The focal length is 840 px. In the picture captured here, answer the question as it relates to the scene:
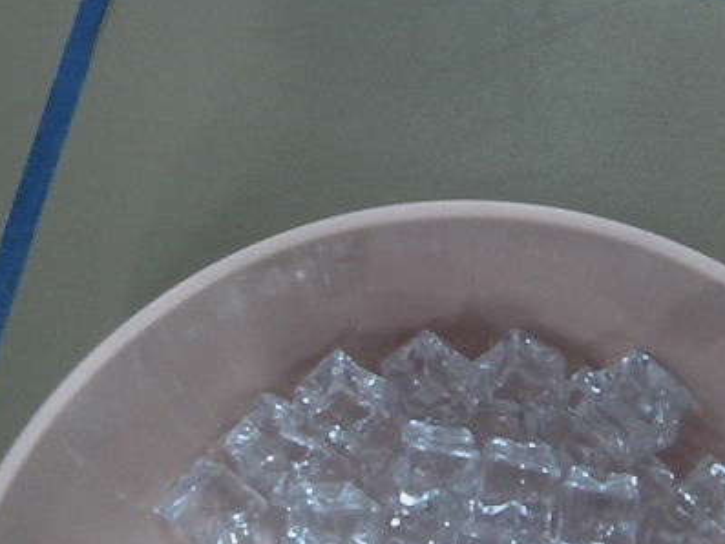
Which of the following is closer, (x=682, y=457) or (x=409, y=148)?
(x=682, y=457)

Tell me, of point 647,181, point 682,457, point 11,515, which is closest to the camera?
point 11,515

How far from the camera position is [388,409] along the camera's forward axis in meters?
0.22

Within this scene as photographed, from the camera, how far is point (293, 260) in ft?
0.57

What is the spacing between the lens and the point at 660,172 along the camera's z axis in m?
0.26

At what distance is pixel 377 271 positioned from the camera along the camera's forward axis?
7.44 inches

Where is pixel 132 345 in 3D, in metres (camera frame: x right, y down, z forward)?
(-0.045, 0.015, 0.168)

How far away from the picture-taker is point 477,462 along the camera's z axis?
0.702ft

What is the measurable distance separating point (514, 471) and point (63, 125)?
0.18 meters

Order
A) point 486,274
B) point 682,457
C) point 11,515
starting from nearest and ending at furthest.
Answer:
1. point 11,515
2. point 486,274
3. point 682,457

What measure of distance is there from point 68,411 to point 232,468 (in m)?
0.06

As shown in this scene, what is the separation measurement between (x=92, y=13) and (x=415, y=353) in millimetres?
158

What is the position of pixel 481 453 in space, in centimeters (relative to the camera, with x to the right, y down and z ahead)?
(3.0, 4.6, 21.5)

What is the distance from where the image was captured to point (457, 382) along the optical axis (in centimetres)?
22.1

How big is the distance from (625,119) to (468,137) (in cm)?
5.0

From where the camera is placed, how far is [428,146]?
0.871 ft

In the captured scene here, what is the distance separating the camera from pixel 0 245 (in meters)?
0.27

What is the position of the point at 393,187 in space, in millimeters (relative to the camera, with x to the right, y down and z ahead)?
(10, -27, 265)

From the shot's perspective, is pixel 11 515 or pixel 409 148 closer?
pixel 11 515

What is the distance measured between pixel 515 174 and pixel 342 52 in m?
0.07

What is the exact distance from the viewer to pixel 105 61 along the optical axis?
27.6 centimetres

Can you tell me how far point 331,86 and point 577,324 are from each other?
11.7 cm

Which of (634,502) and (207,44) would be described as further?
(207,44)
